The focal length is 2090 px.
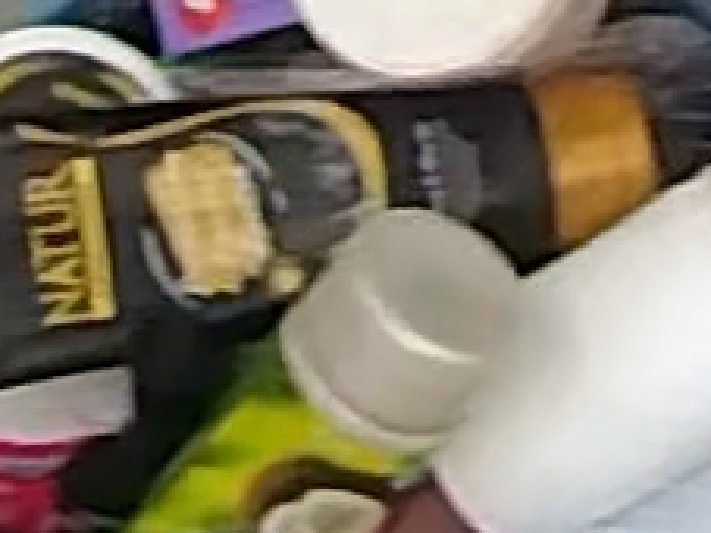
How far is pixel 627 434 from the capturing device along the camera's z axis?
52.3 centimetres

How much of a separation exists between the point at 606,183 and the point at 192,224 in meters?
0.109

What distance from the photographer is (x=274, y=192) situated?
1.796 ft

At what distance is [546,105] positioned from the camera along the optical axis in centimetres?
55.4

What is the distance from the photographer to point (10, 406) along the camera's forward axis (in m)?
0.547

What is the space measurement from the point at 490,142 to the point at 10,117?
0.129 metres

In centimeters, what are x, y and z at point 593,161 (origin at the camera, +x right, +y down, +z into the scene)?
(6.2, -2.7, 54.8)

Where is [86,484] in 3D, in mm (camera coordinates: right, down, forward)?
(-74, 60, 573)

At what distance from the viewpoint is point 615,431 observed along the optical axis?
52.2 cm

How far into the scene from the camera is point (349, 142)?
1.794ft

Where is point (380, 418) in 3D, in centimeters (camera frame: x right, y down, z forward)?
(0.6, 3.5, 48.6)

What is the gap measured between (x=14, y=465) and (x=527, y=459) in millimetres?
151

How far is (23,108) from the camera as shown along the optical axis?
0.563 meters

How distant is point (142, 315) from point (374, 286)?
0.296 ft

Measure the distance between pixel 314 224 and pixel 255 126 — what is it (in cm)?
3.1

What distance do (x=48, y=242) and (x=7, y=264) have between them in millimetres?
12

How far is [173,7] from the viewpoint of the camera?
60.9 cm

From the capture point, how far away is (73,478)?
58.2cm
